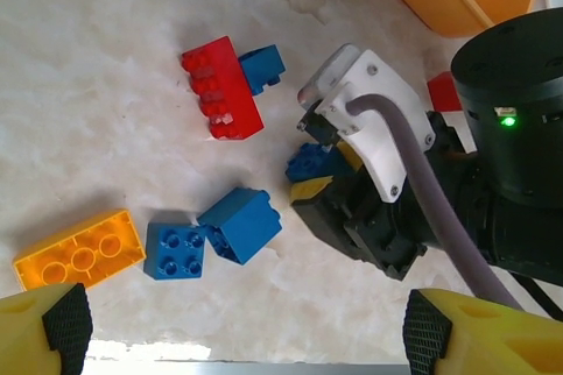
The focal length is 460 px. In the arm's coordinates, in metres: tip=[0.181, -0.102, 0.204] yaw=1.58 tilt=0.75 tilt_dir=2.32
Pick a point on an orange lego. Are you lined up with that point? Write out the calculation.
Orange lego: at (79, 250)
Spot straight below the gripper: (47, 206)
Offset right in the image ≈ 0.014 m
Offset up in the image ≈ -0.022 m
Image right, in the arm's axes = (cos(yaw), sin(yaw)) = (cos(1.58), sin(1.58)) = (-0.009, 1.000)
Image up, in the arm's axes = (-sin(yaw), cos(yaw)) = (-1.000, -0.009)
Move = offset right × image right + offset up × image up = 0.014 × (-0.009, 1.000) + (-0.022) × (-1.000, -0.009) = (0.022, 0.014) m
New position = tip + move = (0.181, -0.102) + (0.022, 0.014) = (0.203, -0.088) m
Length of the move = √(0.022² + 0.014²) = 0.026 m
Lined up (within 0.02 m)? 0.026 ≥ 0.02, so no
